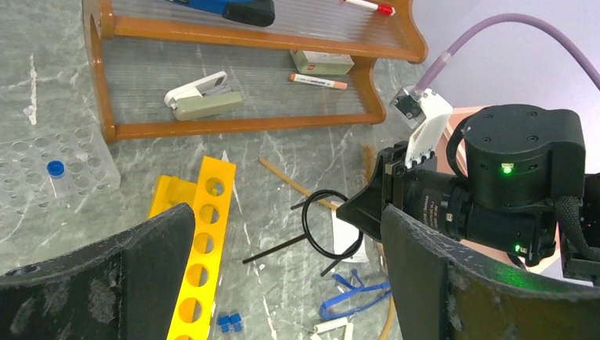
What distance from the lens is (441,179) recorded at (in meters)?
0.31

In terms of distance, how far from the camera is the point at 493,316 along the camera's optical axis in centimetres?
6.2

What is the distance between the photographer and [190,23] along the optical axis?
1.219 feet

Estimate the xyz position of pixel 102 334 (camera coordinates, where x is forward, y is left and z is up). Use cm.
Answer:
(8.1, 4.8, -4.0)

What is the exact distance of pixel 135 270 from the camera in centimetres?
9.6

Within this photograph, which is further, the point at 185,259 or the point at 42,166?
the point at 42,166

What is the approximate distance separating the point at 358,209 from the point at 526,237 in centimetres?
16.5

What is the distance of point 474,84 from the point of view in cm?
84.1

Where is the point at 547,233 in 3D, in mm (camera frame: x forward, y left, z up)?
(257, -191, -49)

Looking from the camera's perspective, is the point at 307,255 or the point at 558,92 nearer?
the point at 307,255

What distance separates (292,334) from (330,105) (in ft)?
1.34

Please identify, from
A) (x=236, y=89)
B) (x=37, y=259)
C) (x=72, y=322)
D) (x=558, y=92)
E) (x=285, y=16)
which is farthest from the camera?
(x=558, y=92)

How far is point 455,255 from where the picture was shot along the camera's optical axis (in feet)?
0.29

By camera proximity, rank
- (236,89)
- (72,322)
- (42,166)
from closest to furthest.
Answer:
(72,322) < (42,166) < (236,89)

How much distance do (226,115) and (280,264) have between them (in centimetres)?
24.1

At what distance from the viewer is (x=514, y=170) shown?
0.23 meters

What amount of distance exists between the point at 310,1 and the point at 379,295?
1.517 ft

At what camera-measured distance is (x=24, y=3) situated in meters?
0.45

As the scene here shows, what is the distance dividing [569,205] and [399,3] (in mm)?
485

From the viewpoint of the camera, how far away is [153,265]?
0.354 feet

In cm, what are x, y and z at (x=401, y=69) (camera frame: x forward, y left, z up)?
(84.1, -25.3, 25.2)

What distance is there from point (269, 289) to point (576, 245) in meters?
0.33

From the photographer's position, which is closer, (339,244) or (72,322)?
(72,322)
